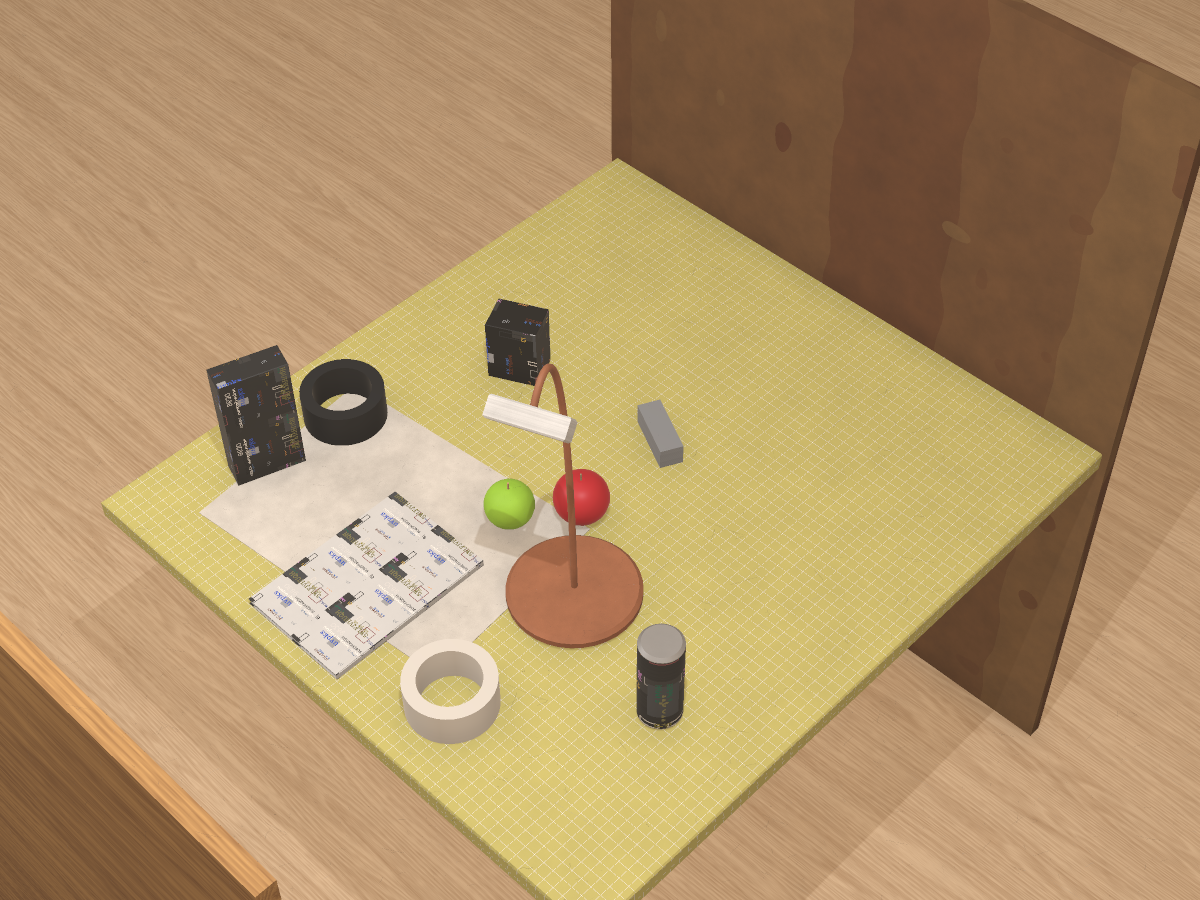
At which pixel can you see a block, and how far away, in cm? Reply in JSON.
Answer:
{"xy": [660, 433], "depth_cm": 240.4}

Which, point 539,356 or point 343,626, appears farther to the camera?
point 539,356

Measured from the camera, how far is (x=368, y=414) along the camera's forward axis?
2.411 m

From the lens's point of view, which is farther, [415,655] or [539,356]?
[539,356]

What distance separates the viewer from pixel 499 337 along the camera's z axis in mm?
2455

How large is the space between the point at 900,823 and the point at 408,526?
3.023 ft

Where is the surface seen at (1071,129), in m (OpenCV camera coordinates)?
(0.532, -0.362, 2.153)

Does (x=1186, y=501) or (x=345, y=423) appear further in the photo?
(x=1186, y=501)

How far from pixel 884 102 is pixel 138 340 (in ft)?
5.394

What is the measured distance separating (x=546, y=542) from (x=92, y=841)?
0.734 metres

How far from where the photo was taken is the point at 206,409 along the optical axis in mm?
3343

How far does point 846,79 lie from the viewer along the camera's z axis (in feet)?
7.782

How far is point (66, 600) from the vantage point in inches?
120.56

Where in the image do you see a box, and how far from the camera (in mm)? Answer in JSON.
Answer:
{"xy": [517, 341], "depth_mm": 2450}

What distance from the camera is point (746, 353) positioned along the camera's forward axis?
8.335ft

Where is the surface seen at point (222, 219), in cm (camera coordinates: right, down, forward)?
(-72.9, -44.5, 368.2)

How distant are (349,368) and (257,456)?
177 mm

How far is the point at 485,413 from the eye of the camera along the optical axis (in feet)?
6.271

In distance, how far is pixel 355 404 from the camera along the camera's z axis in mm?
2482
